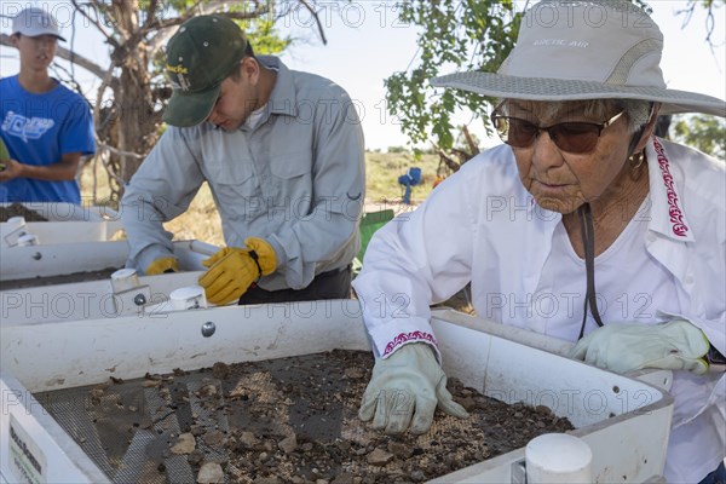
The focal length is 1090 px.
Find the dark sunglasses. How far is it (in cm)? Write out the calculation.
Location: (555, 132)
Endpoints: (495, 128), (615, 121)
Apparent size = sqrt((615 - 495)**2 + (128 - 121)**2) = 120 px
Actual size ~ 15.8 cm
Distance from the camera = focal length * actual size / apparent size = 1090 * 15.8 / 120 = 143.5 cm
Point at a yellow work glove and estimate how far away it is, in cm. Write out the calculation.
Location: (236, 270)
Endpoints: (205, 292), (271, 247)
Apparent size = sqrt((271 - 205)**2 + (292 - 247)**2) = 80 px
Actual size ~ 14.2 cm
Distance from the camera = focal length * actual size / apparent size = 1090 * 14.2 / 80 = 193.5 cm
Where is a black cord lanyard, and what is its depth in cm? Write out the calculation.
Location: (588, 264)
Endpoints: (581, 338), (586, 203)
Apparent size = sqrt((586 - 581)**2 + (338 - 203)**2) = 135 px
Actual size ~ 19.0 cm
Distance from the camera = focal length * actual size / apparent size = 1090 * 19.0 / 135 = 153.4 cm
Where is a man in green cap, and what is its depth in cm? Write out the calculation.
Location: (252, 171)
Endpoints: (201, 16), (295, 299)
Apparent size = sqrt((295 - 201)**2 + (299 - 16)**2) = 298 px
Actual size ~ 59.6 cm
Distance from the camera = focal length * actual size / apparent size = 1090 * 59.6 / 298 = 218.0 cm
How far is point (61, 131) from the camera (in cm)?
289.8
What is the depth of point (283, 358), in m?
1.59
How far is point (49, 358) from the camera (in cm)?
143.3
